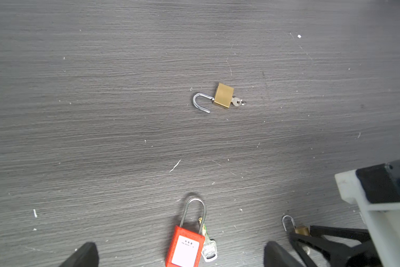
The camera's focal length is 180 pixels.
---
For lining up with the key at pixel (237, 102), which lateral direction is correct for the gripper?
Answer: right
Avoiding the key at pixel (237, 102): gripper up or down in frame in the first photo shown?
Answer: down
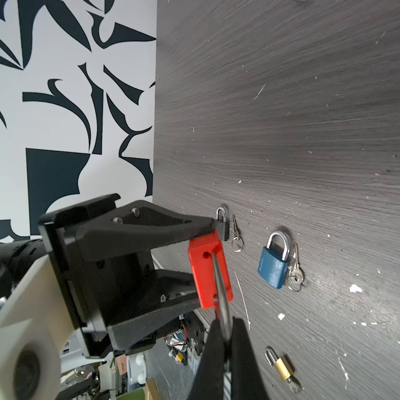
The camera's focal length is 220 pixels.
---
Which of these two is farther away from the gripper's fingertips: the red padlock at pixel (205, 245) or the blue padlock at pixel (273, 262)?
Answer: blue padlock
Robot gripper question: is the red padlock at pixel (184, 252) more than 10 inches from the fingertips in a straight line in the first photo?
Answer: No
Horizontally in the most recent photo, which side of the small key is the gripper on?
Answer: left
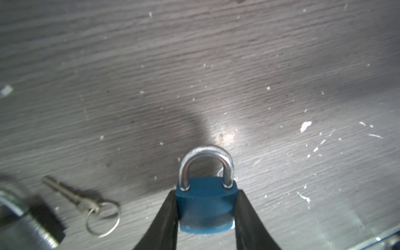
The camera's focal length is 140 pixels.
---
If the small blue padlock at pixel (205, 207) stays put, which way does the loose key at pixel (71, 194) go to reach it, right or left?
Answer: right
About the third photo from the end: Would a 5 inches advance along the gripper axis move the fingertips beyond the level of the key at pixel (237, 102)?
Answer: No
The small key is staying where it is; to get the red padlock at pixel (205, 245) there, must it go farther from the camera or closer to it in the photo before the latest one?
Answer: farther
